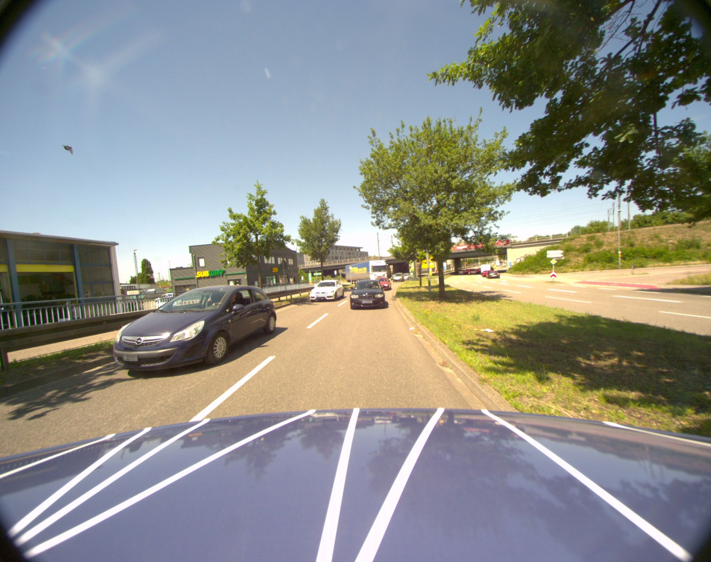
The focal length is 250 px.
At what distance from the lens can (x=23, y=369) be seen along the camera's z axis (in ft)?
16.2

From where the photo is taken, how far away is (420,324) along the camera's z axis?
7.43 meters

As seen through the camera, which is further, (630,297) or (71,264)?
(71,264)

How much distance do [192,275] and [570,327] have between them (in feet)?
121

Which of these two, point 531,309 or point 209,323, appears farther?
point 531,309

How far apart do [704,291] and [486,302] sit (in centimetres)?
1275

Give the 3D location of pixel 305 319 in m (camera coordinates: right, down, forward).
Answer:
(-2.14, 1.49, 10.45)

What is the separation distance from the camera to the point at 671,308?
9.62 metres

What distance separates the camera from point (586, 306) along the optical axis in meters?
10.6

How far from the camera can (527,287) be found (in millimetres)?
21731

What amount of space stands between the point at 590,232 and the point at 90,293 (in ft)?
248

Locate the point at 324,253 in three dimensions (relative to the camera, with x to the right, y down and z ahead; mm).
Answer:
(-3210, -2955, 24547)

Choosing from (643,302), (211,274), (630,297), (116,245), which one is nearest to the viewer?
(643,302)

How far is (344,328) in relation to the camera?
836 centimetres

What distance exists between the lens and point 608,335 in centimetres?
554

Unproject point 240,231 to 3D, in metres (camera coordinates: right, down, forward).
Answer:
(-6.19, -2.81, 13.33)

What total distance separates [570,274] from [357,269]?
33693mm

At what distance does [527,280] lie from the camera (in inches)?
1240

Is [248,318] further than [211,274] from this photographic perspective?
No

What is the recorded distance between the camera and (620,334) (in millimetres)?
5496

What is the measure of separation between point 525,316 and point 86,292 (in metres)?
27.3

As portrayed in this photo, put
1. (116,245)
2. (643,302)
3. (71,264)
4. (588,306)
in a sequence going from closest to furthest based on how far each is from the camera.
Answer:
(588,306)
(643,302)
(71,264)
(116,245)

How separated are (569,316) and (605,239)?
55025mm
